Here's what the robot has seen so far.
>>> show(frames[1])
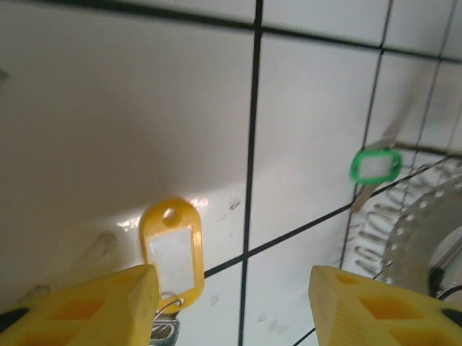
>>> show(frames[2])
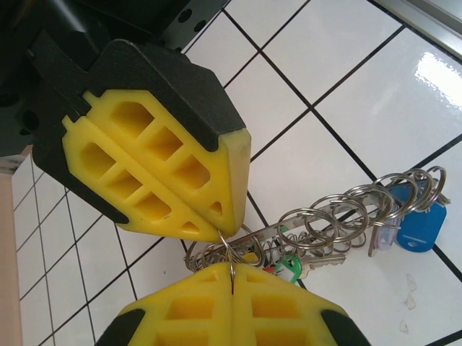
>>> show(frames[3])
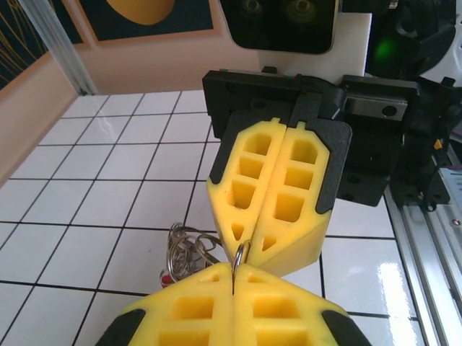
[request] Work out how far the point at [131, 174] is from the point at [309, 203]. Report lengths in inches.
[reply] 19 inches
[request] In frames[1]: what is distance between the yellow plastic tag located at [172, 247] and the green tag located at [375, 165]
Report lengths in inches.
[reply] 6 inches
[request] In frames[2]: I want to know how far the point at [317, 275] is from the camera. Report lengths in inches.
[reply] 9 inches
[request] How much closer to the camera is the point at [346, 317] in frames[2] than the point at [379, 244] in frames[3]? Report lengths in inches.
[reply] 12 inches
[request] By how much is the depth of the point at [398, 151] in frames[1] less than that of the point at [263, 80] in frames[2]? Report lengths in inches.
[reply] 3 inches
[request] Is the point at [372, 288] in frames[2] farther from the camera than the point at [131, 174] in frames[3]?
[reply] No
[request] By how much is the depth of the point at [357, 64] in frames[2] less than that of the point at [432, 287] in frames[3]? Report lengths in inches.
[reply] 3 inches
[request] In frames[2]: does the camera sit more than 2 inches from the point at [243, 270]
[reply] Yes
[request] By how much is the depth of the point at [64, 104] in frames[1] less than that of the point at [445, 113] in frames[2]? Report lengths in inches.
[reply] 5 inches
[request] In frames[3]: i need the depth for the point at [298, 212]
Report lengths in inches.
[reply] 4 inches
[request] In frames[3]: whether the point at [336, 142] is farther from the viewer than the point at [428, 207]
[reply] No
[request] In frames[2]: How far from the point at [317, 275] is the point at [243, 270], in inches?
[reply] 7 inches
